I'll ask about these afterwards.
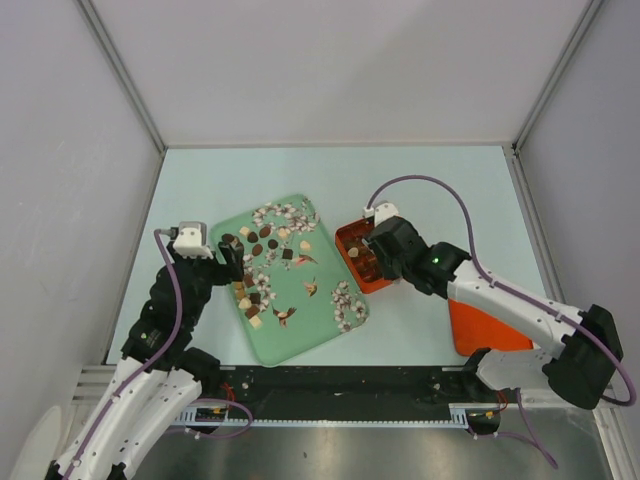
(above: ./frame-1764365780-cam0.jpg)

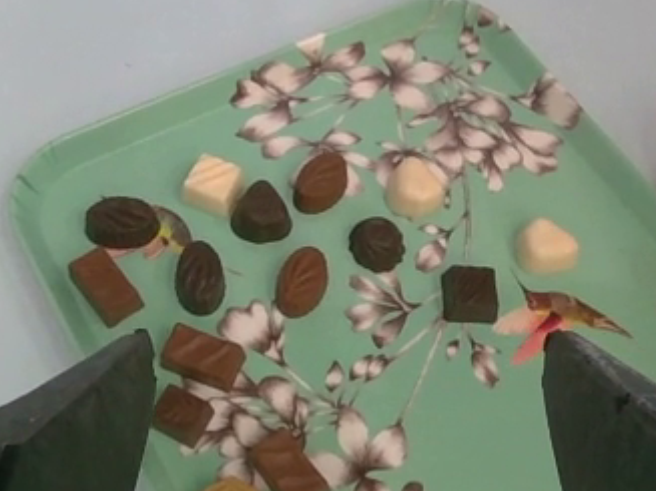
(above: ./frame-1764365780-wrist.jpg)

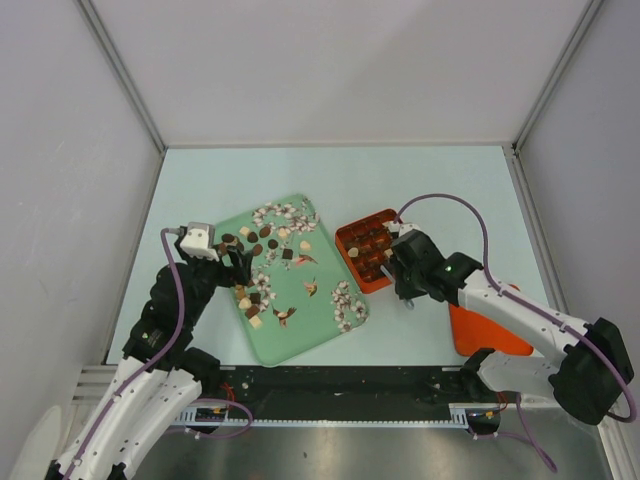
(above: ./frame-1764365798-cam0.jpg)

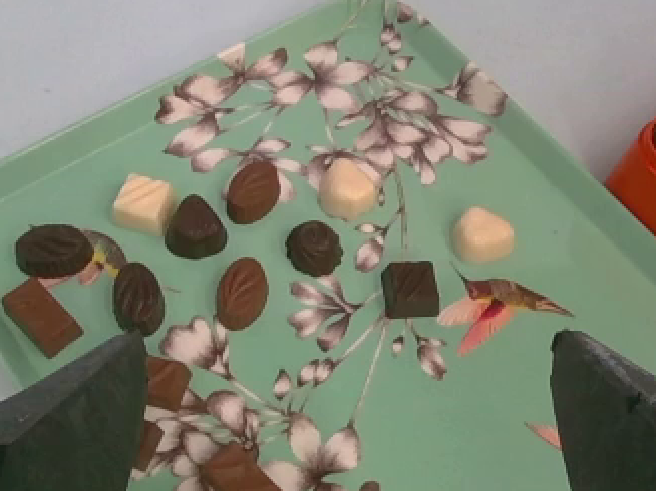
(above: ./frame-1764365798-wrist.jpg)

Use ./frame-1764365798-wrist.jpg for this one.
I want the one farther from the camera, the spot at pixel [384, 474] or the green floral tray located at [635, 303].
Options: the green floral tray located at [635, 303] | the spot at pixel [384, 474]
the green floral tray located at [635, 303]
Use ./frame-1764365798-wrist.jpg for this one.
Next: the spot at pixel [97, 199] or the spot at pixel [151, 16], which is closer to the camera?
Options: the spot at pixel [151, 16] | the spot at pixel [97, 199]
the spot at pixel [97, 199]
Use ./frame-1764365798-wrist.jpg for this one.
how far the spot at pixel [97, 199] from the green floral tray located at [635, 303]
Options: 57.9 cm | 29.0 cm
29.0 cm
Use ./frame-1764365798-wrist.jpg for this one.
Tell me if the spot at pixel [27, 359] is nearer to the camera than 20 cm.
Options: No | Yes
No
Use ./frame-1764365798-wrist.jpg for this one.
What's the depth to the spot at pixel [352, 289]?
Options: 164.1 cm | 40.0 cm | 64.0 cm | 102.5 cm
40.0 cm
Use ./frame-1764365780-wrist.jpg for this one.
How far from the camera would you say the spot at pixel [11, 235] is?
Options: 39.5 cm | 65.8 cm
39.5 cm
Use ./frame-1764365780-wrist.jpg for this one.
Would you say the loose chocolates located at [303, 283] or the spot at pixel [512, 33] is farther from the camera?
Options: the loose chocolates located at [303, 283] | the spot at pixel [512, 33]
the spot at pixel [512, 33]
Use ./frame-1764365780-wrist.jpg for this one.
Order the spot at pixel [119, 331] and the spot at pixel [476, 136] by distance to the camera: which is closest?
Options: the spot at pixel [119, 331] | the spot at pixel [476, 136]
the spot at pixel [119, 331]
